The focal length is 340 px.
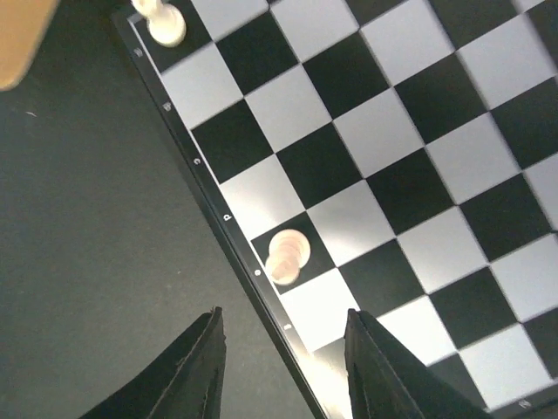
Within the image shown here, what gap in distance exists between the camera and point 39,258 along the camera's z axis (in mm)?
202

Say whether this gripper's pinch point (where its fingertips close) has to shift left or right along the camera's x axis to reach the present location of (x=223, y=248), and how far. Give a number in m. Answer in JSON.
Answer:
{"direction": "left", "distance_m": 0.029}

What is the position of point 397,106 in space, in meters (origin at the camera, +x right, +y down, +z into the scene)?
(0.057, -0.048, 0.159)

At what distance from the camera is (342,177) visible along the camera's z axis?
0.164 metres

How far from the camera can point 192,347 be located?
70 mm

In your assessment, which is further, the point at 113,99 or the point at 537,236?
the point at 113,99

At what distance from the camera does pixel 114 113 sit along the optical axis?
0.629 ft

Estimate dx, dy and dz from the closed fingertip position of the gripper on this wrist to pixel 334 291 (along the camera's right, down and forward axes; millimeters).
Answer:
(26, 7, 72)

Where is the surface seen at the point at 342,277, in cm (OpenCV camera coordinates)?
(3.3, 3.2, 16.6)

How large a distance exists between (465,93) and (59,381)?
0.274m

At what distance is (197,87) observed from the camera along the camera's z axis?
169 mm

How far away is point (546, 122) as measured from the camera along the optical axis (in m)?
0.152

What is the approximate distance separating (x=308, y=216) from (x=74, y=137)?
0.143 metres

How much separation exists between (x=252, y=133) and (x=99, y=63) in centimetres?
10.2

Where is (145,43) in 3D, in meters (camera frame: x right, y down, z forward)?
(-0.066, -0.085, 0.171)

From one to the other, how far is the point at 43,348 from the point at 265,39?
0.219 meters

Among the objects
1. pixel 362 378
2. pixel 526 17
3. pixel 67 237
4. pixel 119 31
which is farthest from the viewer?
pixel 67 237

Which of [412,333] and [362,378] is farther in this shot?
[412,333]

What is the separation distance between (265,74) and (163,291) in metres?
0.130

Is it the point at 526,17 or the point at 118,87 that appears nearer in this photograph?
the point at 526,17

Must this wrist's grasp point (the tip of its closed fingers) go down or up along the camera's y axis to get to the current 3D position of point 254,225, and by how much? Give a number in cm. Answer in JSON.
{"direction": "up", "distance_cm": 2.6}

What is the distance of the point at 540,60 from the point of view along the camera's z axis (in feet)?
0.496

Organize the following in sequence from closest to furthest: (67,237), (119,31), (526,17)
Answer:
(526,17), (119,31), (67,237)

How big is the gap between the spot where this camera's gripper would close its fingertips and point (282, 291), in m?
0.075

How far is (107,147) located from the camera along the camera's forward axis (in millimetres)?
193

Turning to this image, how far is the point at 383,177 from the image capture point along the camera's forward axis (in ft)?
0.530

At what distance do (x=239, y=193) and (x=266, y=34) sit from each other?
0.078m
